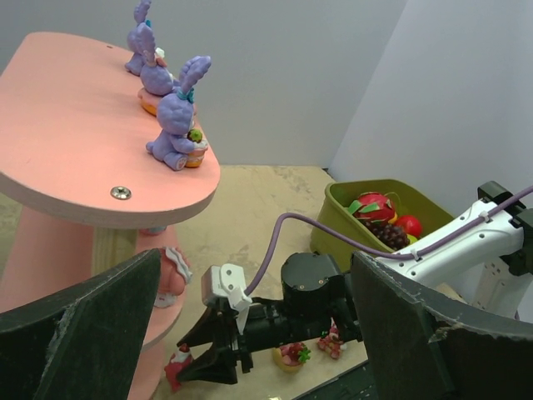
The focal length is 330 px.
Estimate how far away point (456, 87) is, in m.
0.917
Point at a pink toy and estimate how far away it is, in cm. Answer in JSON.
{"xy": [176, 274], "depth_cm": 32.5}
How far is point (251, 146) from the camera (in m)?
1.073
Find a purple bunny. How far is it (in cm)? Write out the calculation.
Position in the image: (171, 147)
Opposite edges: (165, 162), (197, 57)
Size in pixels = sqrt((197 - 165)**2 + (162 - 57)**2) = 110 px
Real size ~ 8.6 cm
Distance from the camera = focal length * real size / size in pixels = 330 * 8.6 / 110 = 25.8 cm
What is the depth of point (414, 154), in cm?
103.7
